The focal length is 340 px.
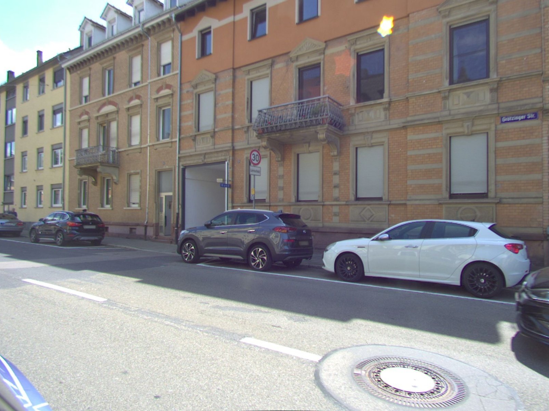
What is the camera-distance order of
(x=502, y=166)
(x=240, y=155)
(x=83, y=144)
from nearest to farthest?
(x=502, y=166), (x=240, y=155), (x=83, y=144)

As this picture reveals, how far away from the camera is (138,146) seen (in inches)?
738

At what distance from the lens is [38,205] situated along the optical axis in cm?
2641

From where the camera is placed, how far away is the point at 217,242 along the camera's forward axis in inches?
389

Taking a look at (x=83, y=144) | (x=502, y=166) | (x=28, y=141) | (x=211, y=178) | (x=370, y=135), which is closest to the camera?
(x=502, y=166)

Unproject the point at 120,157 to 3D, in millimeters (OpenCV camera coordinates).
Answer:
(-8801, -2674, 19874)

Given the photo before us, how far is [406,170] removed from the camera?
10684 millimetres

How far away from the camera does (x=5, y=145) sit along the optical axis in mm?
30304

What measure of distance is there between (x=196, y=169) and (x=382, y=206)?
978cm

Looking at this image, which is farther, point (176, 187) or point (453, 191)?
point (176, 187)

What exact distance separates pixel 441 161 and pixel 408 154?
40.5 inches

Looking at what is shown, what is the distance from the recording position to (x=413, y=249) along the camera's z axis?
685cm

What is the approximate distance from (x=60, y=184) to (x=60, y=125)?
405 cm

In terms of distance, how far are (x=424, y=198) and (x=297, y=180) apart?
474 cm

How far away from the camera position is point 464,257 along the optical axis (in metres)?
6.34

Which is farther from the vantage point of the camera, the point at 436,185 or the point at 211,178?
the point at 211,178

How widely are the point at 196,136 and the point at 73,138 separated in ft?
39.4

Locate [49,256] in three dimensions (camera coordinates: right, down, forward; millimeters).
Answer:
(-7360, 1614, 11457)

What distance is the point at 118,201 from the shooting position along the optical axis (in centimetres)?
1991

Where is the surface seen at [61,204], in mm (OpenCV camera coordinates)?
(-14722, -67, 24175)

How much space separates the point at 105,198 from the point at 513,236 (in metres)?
21.0

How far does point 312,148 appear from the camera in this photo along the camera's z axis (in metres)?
12.7

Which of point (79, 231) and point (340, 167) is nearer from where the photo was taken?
point (340, 167)
